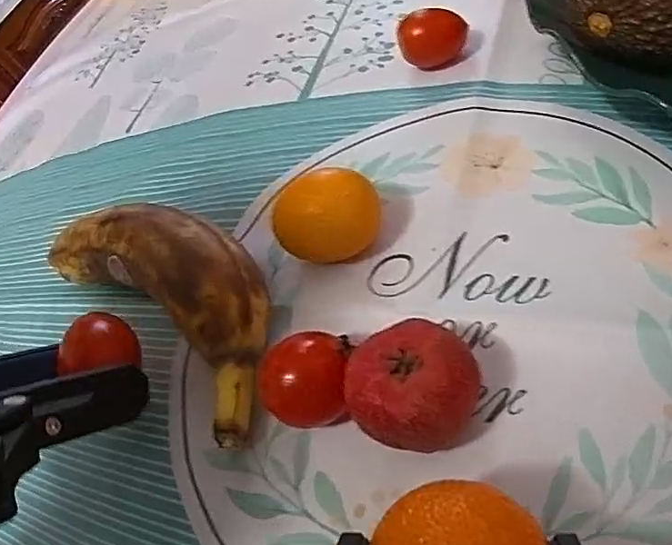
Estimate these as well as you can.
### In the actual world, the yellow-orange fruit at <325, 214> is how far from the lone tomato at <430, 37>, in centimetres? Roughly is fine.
10 centimeters.

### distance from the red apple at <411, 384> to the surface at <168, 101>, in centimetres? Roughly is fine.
26 centimeters.

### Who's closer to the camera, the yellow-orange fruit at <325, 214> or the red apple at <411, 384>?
The red apple.

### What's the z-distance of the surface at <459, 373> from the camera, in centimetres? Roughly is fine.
13 centimeters.

